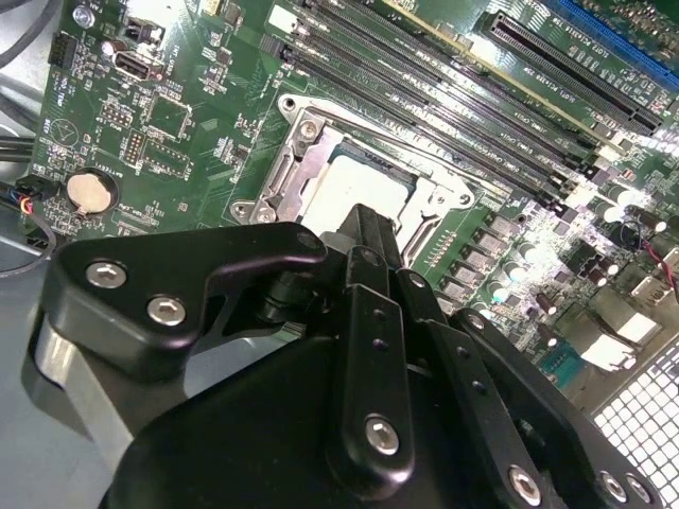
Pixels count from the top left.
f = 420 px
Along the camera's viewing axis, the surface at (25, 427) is 5.6 inches out.
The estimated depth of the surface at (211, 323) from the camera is 3.7 inches.
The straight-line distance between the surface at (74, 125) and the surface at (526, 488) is 8.5 inches.
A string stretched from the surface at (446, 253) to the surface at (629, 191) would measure 3.6 inches.
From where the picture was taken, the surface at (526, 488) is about 2.6 inches away.
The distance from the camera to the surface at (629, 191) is 7.9 inches.
